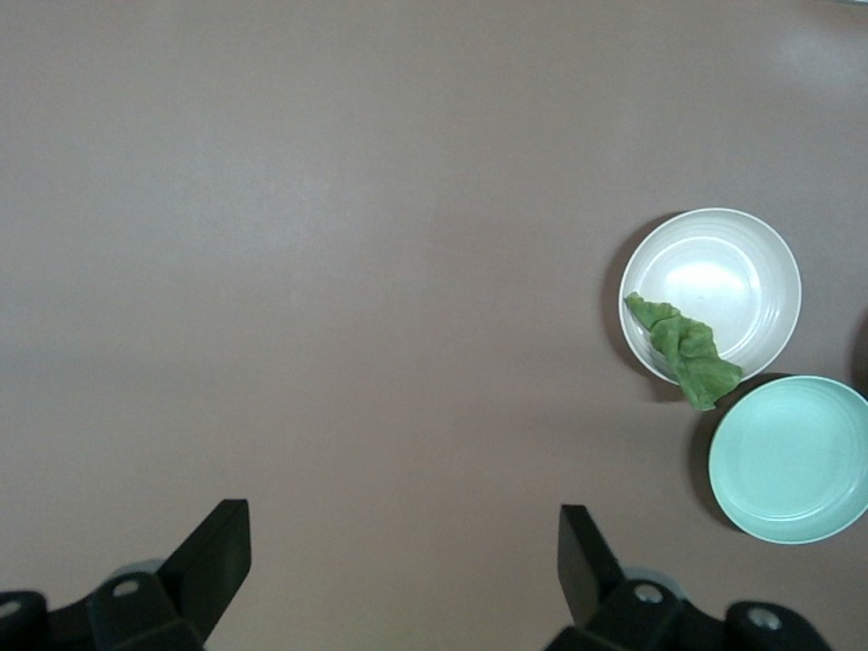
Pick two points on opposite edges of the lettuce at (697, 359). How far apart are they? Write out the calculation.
Real size ≈ 12.1 cm
Endpoints: (660, 302), (722, 396)
Size in pixels = sqrt((722 - 660)^2 + (396 - 302)^2) = 113 px
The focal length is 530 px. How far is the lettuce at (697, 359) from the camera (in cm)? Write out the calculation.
Depth = focal length * real size / size in pixels = 530 * 12.1 / 113 = 56.8 cm
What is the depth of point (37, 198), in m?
0.591
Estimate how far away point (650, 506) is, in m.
0.623
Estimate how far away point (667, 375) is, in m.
0.584
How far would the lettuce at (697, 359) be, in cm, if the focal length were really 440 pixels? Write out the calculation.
Depth = focal length * real size / size in pixels = 440 * 12.1 / 113 = 47.1 cm
